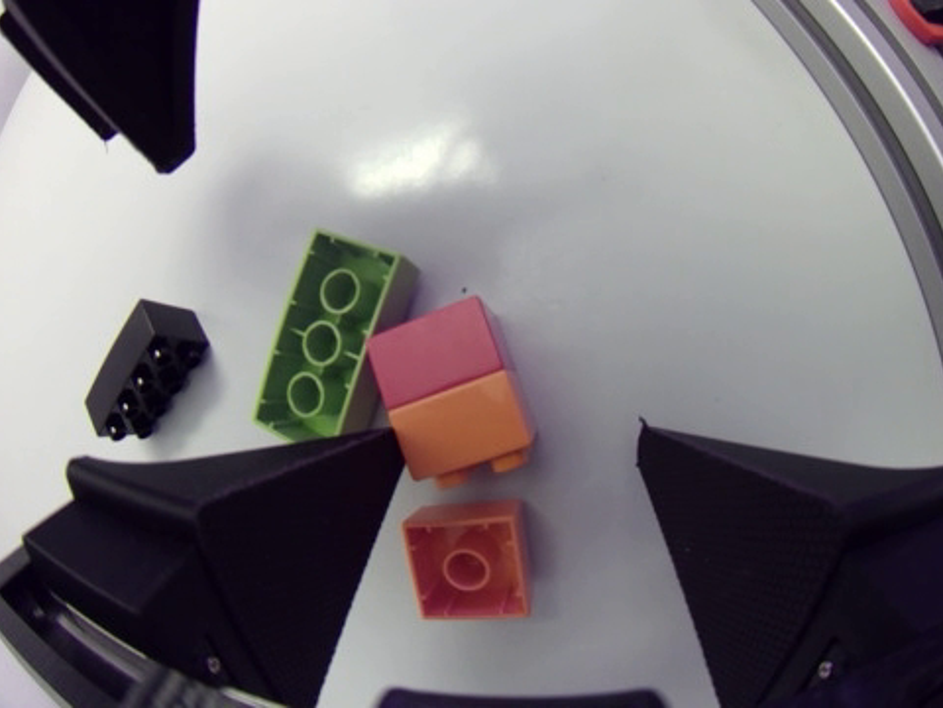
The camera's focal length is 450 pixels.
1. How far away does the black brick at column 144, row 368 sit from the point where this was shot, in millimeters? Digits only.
121
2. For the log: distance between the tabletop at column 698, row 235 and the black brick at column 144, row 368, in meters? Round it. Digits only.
0.20
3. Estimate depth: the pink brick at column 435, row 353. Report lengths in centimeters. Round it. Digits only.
11
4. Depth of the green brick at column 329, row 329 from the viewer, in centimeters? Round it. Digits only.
12
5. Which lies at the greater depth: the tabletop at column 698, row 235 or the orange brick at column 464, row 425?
tabletop
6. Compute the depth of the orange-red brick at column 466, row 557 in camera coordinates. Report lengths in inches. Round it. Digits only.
4
